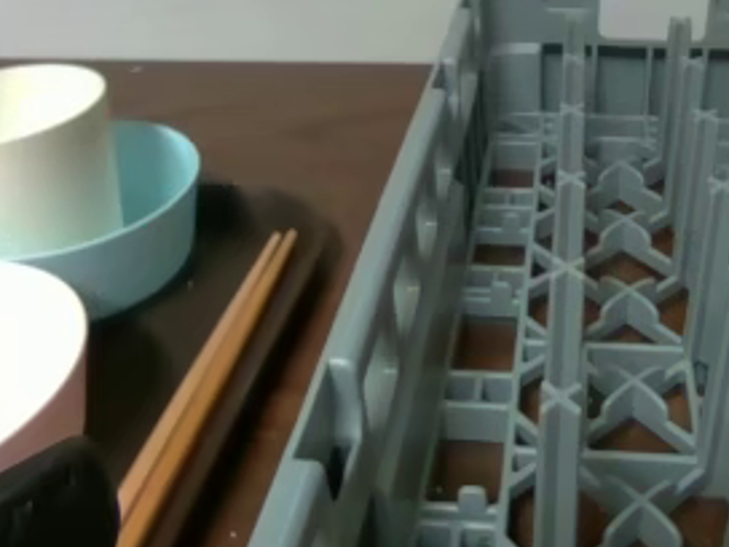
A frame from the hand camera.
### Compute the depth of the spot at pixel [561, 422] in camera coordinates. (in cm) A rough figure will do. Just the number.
22

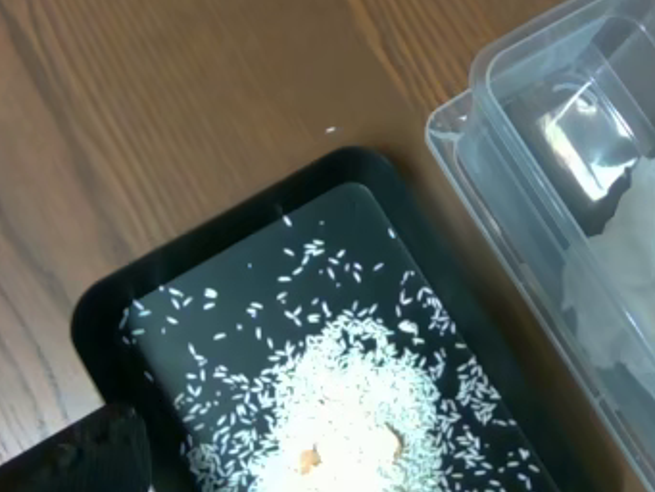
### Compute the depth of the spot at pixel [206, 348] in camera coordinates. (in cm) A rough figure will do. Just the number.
37

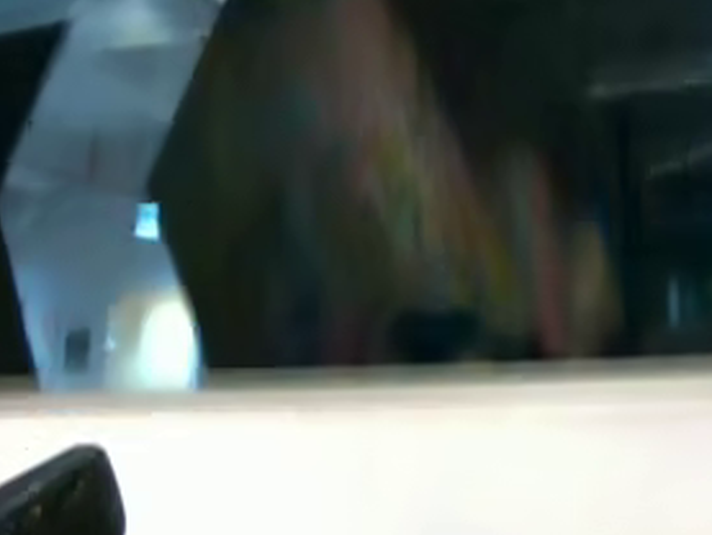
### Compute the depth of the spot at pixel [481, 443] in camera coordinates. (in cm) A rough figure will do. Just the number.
69

